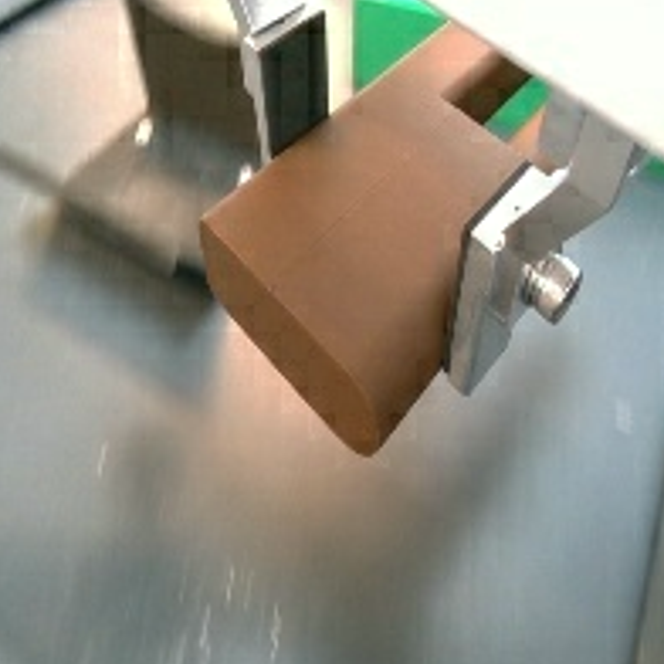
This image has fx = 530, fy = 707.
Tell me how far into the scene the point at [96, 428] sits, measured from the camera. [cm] 23.0
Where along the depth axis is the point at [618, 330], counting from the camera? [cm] 24.8
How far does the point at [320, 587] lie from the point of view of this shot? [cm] 19.0
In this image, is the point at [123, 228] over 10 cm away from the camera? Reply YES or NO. YES
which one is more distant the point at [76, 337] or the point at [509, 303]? point at [76, 337]
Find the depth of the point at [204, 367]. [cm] 24.6
